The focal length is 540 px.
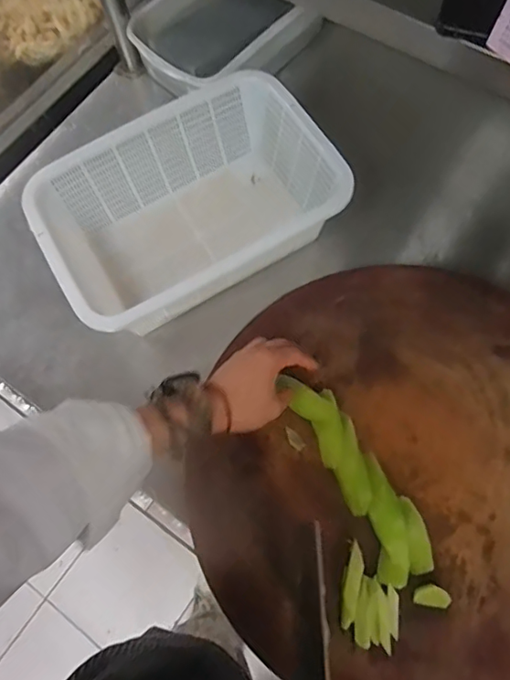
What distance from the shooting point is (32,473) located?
15.59 inches

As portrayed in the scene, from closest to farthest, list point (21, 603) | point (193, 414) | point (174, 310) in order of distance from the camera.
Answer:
1. point (193, 414)
2. point (174, 310)
3. point (21, 603)

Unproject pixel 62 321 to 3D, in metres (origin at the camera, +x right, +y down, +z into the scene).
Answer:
(-0.263, -0.026, 0.733)

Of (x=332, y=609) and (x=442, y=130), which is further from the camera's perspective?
(x=442, y=130)

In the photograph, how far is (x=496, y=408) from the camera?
601 millimetres

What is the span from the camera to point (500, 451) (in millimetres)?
581

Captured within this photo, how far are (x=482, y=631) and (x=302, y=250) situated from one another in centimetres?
50.6

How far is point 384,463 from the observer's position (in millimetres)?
589

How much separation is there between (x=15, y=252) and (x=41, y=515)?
511mm

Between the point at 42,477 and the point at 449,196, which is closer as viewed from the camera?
the point at 42,477

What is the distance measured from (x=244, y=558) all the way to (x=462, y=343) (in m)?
0.347

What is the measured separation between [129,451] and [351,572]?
26.9 cm

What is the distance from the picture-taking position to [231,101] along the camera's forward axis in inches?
29.58

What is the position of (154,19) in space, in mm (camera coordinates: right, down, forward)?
(-161, -510, 855)

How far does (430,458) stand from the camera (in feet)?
1.928

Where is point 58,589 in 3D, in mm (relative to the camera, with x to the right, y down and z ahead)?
(-503, 639, 1378)

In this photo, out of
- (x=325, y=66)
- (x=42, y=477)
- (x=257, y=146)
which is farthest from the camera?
(x=325, y=66)

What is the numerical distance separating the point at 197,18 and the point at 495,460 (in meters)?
0.800

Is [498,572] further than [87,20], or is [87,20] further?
[87,20]

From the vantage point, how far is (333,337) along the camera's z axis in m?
0.636

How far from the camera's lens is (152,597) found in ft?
4.573

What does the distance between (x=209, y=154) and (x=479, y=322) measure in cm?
44.7

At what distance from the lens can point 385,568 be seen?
1.764 ft
